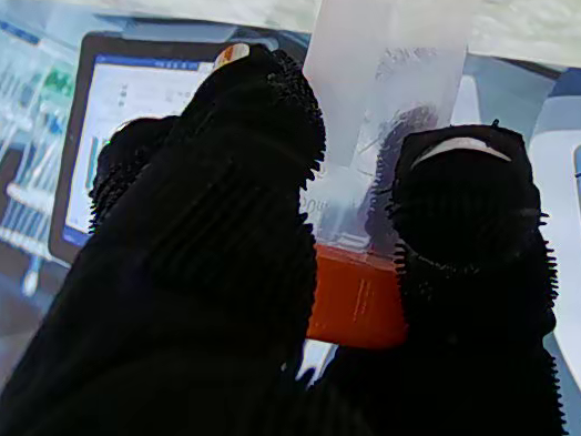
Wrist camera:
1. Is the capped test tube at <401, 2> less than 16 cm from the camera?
Yep
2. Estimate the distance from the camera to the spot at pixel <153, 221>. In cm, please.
Roughly 7.6 cm
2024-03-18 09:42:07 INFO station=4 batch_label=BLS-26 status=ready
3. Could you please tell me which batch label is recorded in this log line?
BLS-26
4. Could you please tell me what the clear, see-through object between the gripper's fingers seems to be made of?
It seems to be made of translucent plastic.
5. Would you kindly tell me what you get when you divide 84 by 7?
Dividing 84 by 7 gives 12.
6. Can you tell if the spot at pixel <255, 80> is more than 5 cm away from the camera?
Yep
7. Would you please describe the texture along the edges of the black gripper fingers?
The edges have rows of small ridges that look like fine teeth.
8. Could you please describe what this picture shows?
Two black ridged gripper fingers are around a translucent plastic object with an orange-red end, with a tablet-like screen in the background.
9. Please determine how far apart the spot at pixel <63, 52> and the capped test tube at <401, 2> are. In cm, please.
Roughly 105.9 cm
